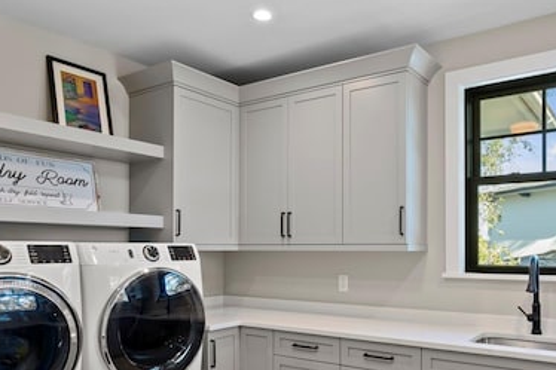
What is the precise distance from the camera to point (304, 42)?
334 centimetres

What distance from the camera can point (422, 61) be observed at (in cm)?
308

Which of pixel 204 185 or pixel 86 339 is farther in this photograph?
pixel 204 185

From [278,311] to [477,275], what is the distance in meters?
1.48

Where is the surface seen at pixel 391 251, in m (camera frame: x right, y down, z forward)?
(0.70, 0.41, 3.12)

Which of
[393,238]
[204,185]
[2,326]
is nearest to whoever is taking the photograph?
[2,326]

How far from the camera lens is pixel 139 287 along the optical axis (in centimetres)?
261

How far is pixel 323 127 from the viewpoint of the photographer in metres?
3.35

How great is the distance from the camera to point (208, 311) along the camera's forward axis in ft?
12.5

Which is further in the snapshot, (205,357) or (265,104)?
(265,104)

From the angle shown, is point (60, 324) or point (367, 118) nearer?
point (60, 324)

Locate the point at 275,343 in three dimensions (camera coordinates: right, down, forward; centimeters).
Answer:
(-1, 94, 301)

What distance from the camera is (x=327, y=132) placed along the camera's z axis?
10.9 ft

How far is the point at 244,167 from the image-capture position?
3752mm

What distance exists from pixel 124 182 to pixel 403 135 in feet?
6.07

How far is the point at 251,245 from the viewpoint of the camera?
12.0 feet

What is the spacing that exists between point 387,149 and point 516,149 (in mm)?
757

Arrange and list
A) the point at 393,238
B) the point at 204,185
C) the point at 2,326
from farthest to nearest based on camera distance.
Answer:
1. the point at 204,185
2. the point at 393,238
3. the point at 2,326

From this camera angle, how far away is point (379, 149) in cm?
309

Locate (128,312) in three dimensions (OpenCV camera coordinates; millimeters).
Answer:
(-717, 623, 2562)

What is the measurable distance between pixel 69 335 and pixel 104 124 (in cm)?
154

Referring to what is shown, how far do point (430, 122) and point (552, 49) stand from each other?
767 millimetres

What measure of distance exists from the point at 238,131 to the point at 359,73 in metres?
1.02
